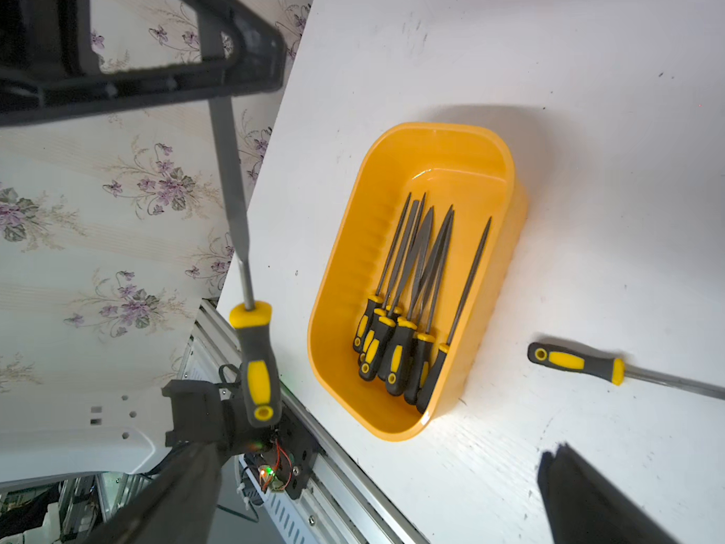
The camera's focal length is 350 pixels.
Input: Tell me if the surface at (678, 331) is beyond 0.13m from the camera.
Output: Yes.
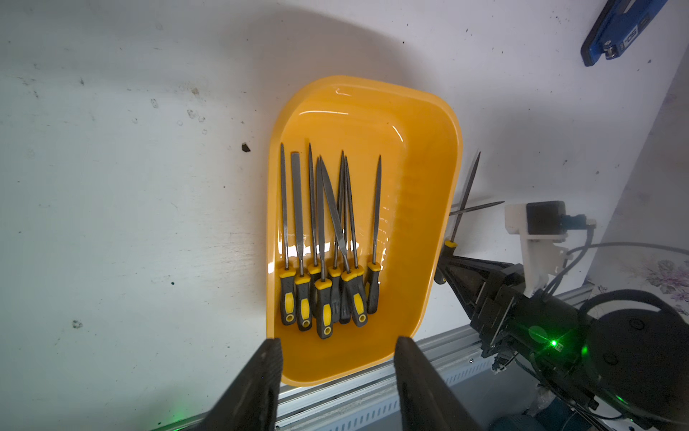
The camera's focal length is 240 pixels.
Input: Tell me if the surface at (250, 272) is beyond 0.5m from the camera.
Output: No.
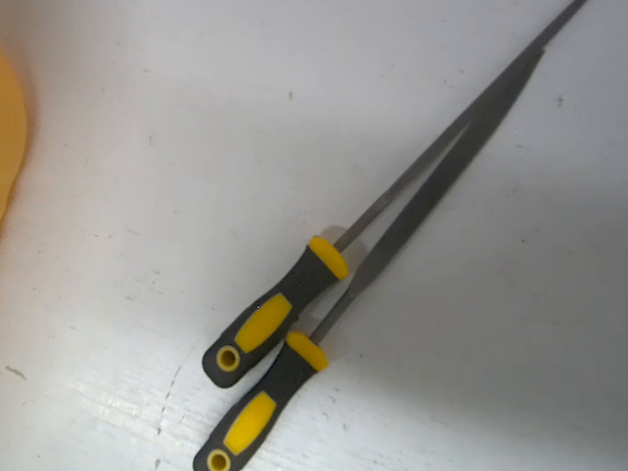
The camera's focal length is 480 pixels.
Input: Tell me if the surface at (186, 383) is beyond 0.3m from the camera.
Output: No.
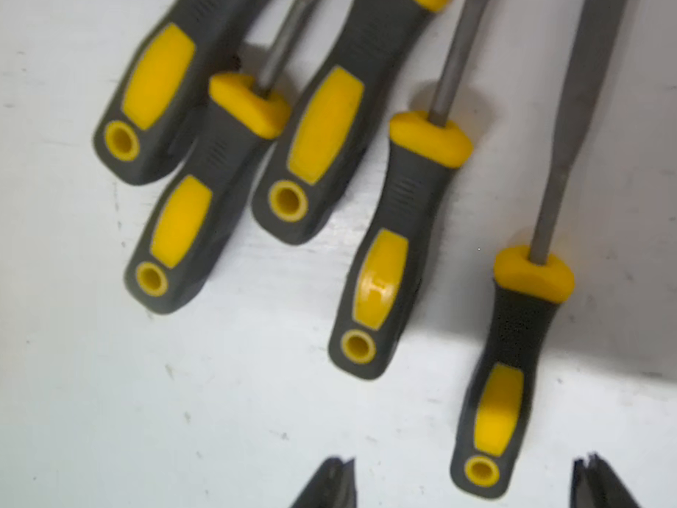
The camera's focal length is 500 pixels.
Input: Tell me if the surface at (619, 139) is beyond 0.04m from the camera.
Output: Yes.
